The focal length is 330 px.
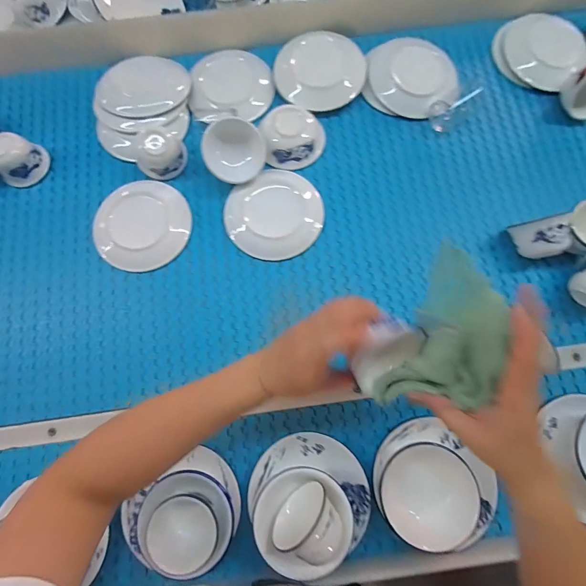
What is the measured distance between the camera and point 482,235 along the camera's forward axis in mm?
515

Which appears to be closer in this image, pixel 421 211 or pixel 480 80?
pixel 421 211

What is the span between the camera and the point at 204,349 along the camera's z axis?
48.2 cm

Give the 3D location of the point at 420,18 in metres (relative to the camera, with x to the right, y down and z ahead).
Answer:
(0.235, -0.505, 0.604)

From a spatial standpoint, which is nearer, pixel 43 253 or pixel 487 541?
pixel 487 541

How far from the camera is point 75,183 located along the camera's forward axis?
54.8 centimetres

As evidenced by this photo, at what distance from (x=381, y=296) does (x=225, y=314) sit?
0.236m

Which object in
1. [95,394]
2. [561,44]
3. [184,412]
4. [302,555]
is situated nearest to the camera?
[184,412]

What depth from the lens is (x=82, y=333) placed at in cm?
49.0

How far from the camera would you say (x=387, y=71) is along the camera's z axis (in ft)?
1.864

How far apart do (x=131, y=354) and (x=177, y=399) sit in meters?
0.208

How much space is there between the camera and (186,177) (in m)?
0.547

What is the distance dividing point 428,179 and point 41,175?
2.107ft

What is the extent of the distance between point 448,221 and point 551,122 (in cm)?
27.6

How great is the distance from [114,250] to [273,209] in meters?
0.256

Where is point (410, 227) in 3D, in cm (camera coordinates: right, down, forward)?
(18.6, -10.4, 52.0)

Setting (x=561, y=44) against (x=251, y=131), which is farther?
(x=561, y=44)

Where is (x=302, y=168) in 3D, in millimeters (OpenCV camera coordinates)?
(16, -206, 543)

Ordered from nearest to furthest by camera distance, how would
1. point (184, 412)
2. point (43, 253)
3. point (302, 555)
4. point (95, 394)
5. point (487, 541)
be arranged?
point (184, 412)
point (302, 555)
point (487, 541)
point (95, 394)
point (43, 253)

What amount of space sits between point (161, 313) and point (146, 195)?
0.606 feet

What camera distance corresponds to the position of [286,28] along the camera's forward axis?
60.5 cm

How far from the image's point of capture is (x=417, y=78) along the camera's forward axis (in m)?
0.561

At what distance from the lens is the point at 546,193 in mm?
535
